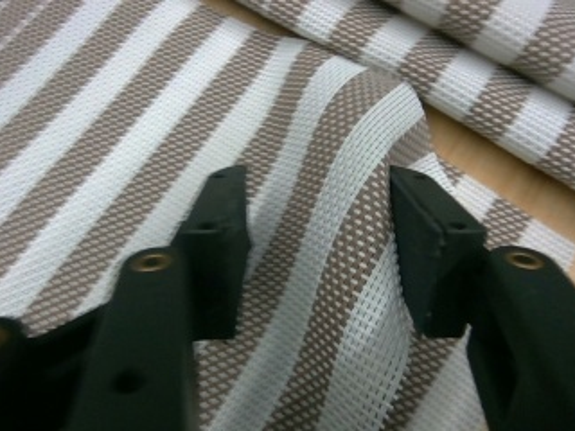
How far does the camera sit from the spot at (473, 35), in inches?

From the viewpoint of this photo, the spot at (473, 35) is 4.5 inches away.

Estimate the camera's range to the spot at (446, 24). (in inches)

The spot at (446, 24) is at a depth of 4.5 inches.

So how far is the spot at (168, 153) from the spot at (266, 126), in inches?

From the spot at (168, 153) to the spot at (266, 126) it is 1.3 inches.

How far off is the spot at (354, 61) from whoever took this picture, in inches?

The camera depth at the spot at (354, 61) is 4.9 inches.

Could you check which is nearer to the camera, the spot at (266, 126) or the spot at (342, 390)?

Of the spot at (266, 126) and the spot at (342, 390), the shallower in depth is the spot at (342, 390).

